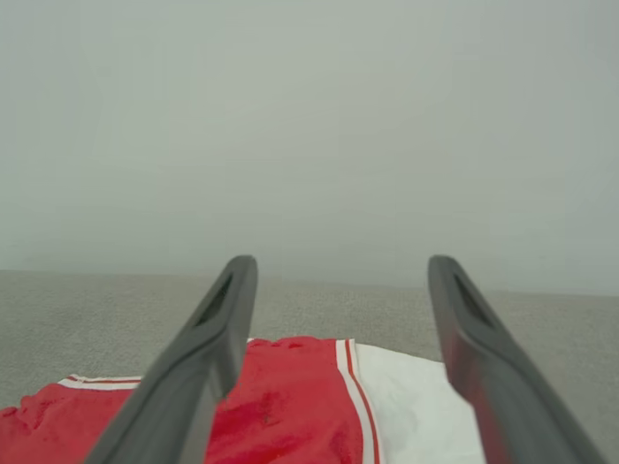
The camera sees pixel <57, 450> at a depth of 30cm.
The estimated depth of pixel <3, 227> from the camera is 82cm.
The estimated depth of pixel <230, 454> from the camera is 27cm.
